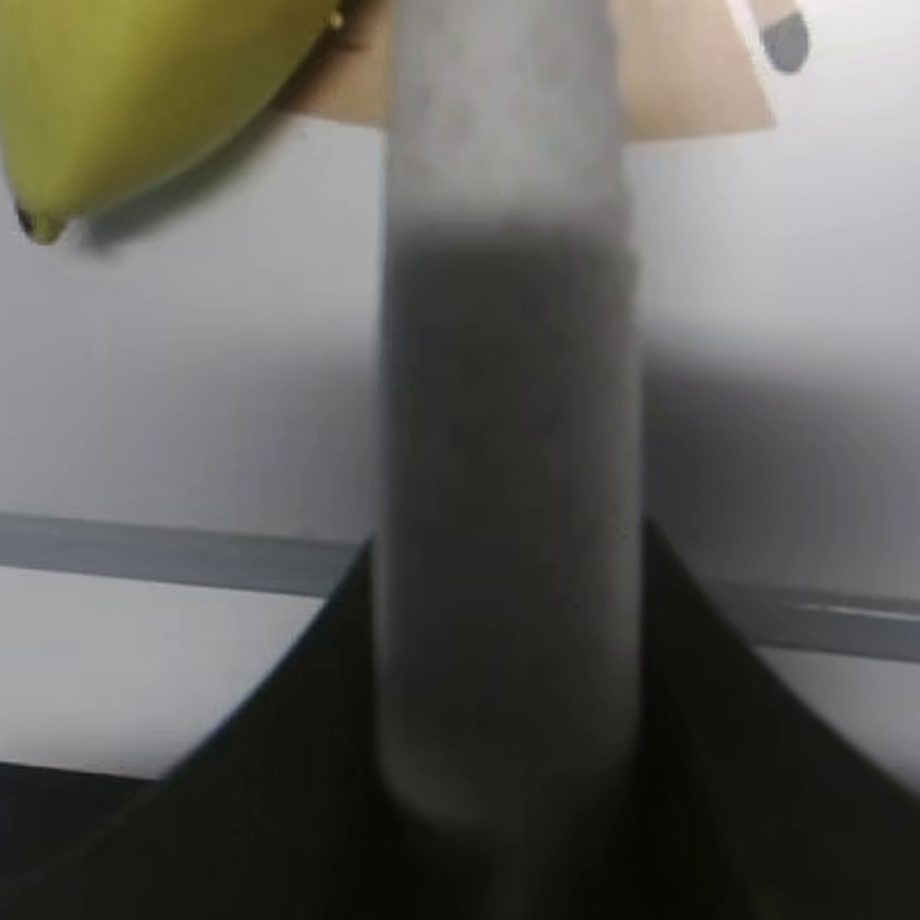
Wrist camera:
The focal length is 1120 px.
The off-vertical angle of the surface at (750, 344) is 90 degrees.
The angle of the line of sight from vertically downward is 22 degrees.
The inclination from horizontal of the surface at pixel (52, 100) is 22 degrees.
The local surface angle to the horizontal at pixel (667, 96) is 0 degrees.
